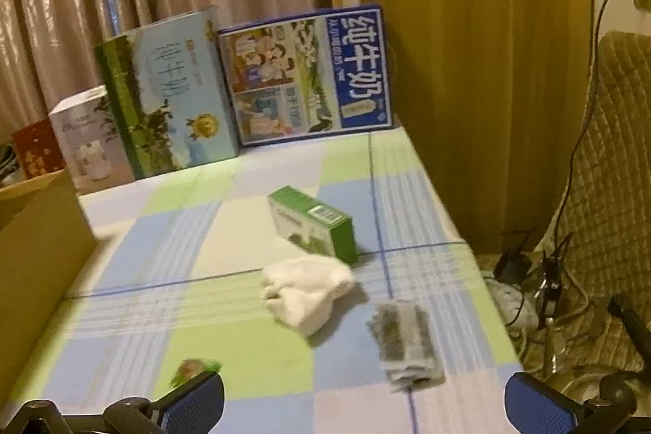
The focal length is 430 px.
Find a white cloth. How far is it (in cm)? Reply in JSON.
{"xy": [302, 290], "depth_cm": 37.9}
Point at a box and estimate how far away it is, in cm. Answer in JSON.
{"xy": [302, 75], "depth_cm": 68.7}
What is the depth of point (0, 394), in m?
0.331
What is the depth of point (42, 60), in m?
1.243
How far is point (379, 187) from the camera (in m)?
0.590
